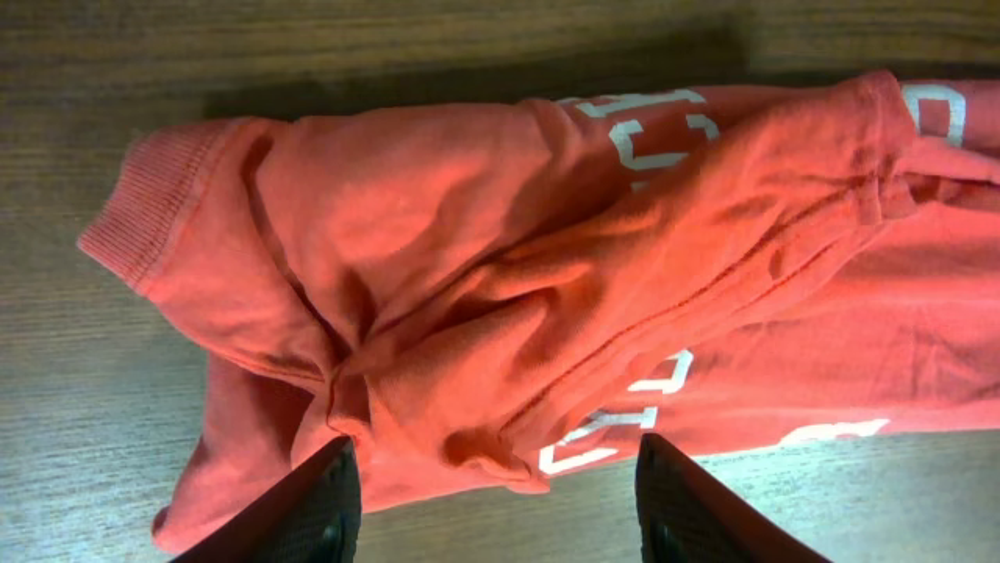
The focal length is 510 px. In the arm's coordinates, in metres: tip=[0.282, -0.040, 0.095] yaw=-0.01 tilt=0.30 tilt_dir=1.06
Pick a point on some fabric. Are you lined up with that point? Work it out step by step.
Fabric: at (485, 286)
Spot straight below the gripper: (469, 358)
Gap right in the picture ≈ 0.005 m
Gap up in the picture ≈ 0.020 m
Picture right, in the arm's axes = (cos(yaw), sin(yaw)) = (cos(-0.01), sin(-0.01)) = (1.000, -0.010)
Picture up, in the arm's axes = (-sin(yaw), cos(yaw)) = (0.010, 1.000)
Move = gap right × picture right + gap up × picture up = 0.005 × (1.000, -0.010) + 0.020 × (0.010, 1.000) = (0.005, 0.020) m
Goal = tip + move = (0.282, -0.040) + (0.005, 0.020) = (0.287, -0.020) m
Distance to move = √(0.005² + 0.020²) = 0.021 m
Lined up (within 0.02 m)? 0.021 ≥ 0.02, so no
